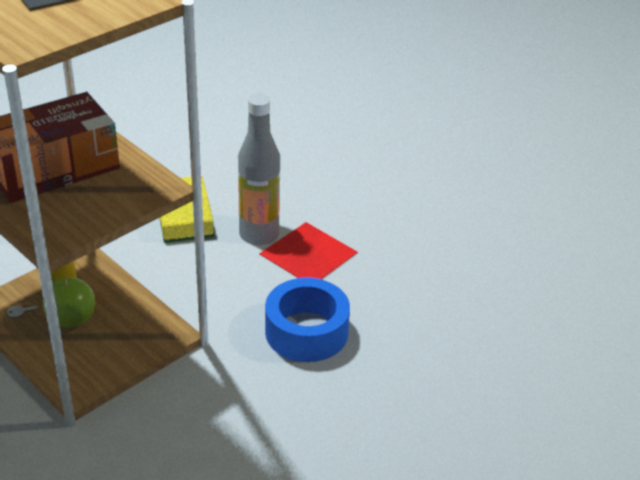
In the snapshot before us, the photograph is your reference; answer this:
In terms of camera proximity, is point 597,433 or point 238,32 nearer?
point 597,433

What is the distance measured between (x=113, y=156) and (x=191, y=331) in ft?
0.895

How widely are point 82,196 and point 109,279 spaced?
270 millimetres

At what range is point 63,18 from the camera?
1.047 metres

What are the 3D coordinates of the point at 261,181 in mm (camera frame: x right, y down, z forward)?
(-82, -82, 1481)

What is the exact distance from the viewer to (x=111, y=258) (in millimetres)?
1499

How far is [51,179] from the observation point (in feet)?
3.981

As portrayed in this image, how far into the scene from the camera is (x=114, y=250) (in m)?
1.533

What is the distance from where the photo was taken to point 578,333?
4.703 feet

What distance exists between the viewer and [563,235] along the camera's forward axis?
62.86 inches

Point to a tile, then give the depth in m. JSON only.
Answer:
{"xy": [308, 252], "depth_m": 1.541}

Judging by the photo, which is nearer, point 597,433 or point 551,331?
point 597,433

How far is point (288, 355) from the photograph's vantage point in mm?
1374

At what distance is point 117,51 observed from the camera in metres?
1.975

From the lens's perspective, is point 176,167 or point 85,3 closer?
point 85,3

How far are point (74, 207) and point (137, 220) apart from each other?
0.075 meters

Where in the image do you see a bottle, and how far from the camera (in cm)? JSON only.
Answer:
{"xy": [259, 177], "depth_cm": 147.6}

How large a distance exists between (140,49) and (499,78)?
66.9cm

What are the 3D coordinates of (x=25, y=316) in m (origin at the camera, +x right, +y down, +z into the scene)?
(-0.389, 0.101, 1.402)
